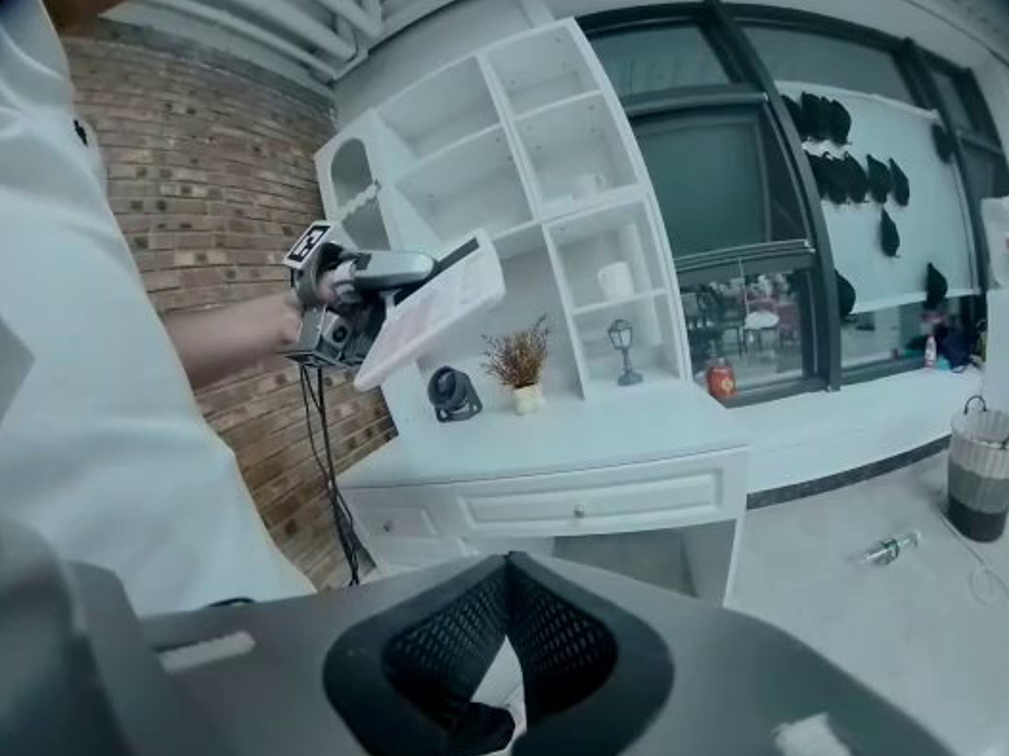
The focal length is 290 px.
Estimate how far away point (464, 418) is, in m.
1.013
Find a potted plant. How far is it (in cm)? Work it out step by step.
Location: (517, 356)
Endpoints: (515, 332), (515, 410)
Span in the image = 410 - 332 = 78 px
True span ~ 23.0 cm
Depth = focal length * true span / span in the image = 290 * 23.0 / 78 = 85.5 cm
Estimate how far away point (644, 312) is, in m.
0.896
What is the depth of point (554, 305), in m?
0.995
